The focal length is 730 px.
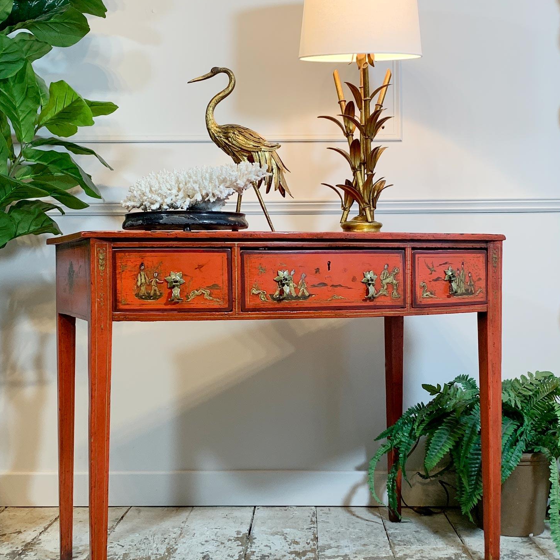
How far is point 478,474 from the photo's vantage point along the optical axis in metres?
1.85

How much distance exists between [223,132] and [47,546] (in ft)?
3.80

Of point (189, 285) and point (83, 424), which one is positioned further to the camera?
point (83, 424)

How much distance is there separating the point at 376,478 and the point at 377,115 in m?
1.09

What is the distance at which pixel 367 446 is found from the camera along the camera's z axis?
2.24 metres

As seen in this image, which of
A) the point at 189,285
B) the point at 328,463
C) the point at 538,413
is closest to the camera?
the point at 189,285

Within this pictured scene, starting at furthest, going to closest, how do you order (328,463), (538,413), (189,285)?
1. (328,463)
2. (538,413)
3. (189,285)

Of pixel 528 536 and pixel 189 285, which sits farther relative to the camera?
pixel 528 536

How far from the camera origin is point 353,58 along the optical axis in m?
2.03

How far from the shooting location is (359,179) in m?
1.90

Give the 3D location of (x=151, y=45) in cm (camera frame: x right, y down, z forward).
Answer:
(-39, -71, 221)

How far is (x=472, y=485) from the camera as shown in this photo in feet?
6.07

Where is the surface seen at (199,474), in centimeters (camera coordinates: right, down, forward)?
(-25, 60, 221)

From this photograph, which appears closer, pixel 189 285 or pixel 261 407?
pixel 189 285

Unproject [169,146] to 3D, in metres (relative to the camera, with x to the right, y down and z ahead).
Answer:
(-0.34, -0.40, 2.21)

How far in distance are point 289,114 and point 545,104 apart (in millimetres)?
774

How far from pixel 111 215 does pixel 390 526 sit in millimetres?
1222

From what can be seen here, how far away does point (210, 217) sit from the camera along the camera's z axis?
158cm

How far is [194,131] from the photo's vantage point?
7.23 feet

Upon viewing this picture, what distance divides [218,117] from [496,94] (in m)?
0.85

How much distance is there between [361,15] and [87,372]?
133cm

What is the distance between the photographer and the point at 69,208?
2.13 m

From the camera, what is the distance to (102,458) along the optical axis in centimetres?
144
